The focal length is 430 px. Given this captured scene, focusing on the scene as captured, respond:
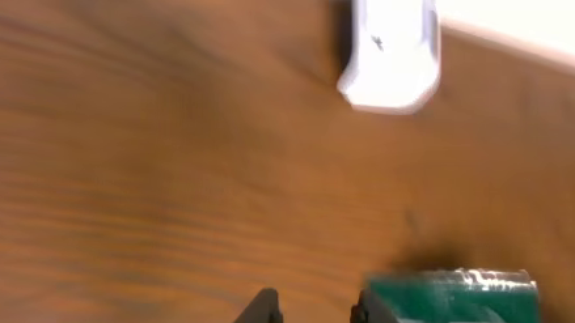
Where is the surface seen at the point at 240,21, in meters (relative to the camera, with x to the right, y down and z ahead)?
(-0.047, -0.140, 0.427)

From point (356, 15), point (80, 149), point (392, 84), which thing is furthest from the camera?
point (392, 84)

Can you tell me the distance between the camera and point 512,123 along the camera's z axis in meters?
0.526

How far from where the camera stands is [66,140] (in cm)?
33.2

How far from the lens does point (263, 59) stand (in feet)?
1.386

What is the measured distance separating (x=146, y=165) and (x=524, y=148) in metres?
0.446

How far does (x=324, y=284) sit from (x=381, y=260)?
0.065 metres

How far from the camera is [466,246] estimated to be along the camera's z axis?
1.429 ft

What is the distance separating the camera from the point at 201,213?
35.0cm

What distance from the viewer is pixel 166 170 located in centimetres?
35.2

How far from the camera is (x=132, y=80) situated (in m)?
0.367

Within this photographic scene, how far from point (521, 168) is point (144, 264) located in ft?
1.442

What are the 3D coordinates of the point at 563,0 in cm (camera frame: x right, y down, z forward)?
(34.0, -19.8, 50.1)

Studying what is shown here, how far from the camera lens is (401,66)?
40.3 centimetres

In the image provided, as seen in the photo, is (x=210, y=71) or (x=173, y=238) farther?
(x=210, y=71)

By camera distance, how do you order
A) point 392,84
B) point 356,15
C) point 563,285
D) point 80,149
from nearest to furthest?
point 80,149 < point 356,15 < point 392,84 < point 563,285

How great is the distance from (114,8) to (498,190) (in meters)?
0.441

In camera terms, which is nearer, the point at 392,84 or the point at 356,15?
the point at 356,15

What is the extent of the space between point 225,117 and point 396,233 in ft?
0.647

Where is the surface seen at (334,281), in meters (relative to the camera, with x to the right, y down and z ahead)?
(0.042, 0.106, 0.372)

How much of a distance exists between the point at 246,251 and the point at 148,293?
81 millimetres

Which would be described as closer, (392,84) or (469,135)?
(392,84)

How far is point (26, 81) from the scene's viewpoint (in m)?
0.337
